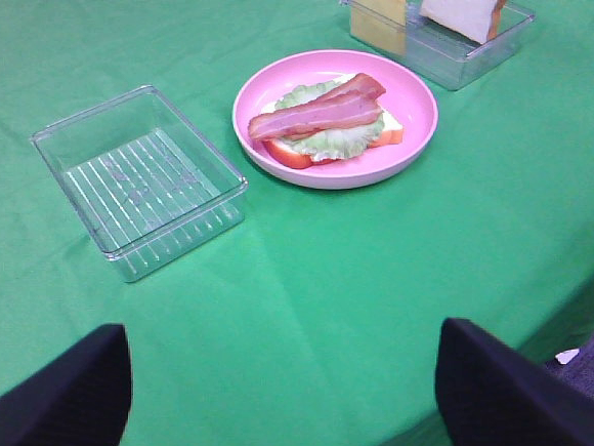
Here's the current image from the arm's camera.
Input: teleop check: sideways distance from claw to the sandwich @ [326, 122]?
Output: 2.0 in right.
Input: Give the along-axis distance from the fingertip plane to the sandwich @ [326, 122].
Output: 16.0 in.
